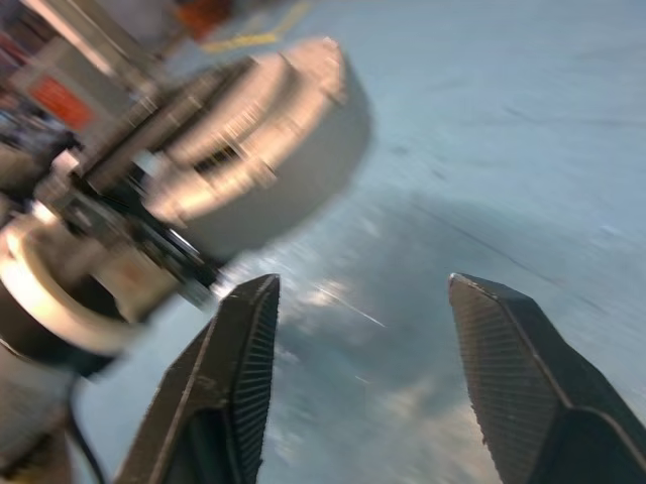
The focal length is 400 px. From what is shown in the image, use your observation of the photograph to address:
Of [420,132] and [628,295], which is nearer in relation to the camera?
[628,295]

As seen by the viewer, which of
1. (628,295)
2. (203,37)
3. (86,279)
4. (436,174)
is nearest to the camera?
(86,279)

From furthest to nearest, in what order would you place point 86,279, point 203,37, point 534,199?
point 203,37
point 534,199
point 86,279

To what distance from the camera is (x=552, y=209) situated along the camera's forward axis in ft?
0.655

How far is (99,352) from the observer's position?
0.468ft

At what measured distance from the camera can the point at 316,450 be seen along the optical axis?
19.3 cm

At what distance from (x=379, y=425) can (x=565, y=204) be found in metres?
0.141

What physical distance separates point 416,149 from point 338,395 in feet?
0.575

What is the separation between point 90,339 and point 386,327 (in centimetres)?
13.8

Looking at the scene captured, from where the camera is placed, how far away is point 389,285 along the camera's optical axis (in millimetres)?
228

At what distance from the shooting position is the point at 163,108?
118mm

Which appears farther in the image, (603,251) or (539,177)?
(539,177)

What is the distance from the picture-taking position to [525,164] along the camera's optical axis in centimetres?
22.6

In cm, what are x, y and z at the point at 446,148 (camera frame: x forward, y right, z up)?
(26.9, 8.6, 6.2)

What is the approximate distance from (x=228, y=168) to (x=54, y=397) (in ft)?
0.401

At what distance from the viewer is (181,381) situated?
65mm

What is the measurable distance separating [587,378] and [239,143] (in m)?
0.086

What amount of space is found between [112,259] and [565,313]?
0.175 meters

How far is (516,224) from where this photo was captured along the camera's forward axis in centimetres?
20.6

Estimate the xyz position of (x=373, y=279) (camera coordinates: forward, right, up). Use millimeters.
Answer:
(237, 32, -23)

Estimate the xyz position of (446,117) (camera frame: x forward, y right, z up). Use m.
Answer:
(0.286, 0.091, 0.089)

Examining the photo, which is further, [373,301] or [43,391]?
[373,301]

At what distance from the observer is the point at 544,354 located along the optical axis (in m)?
0.065
